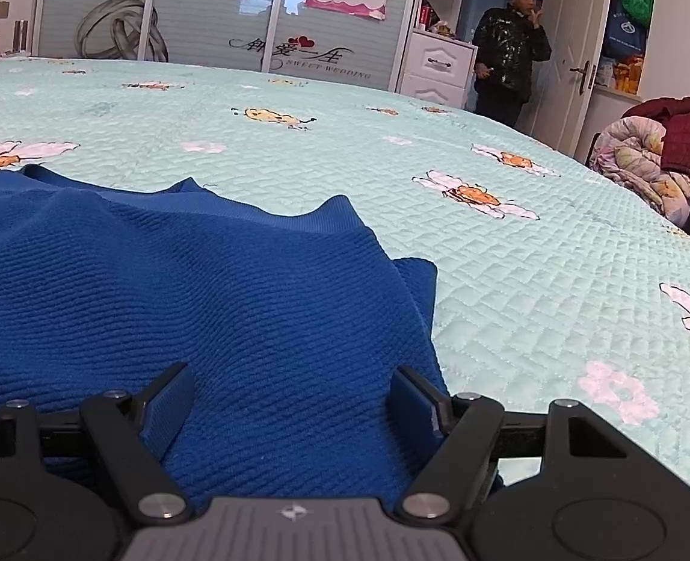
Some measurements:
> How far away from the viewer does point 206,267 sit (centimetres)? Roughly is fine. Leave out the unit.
19
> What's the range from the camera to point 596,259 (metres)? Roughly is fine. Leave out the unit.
0.39
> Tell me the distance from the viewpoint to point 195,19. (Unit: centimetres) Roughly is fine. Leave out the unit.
195
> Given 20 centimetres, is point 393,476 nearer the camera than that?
Yes.
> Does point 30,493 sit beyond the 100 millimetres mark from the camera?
No.
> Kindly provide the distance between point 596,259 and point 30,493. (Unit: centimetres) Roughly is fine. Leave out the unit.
46
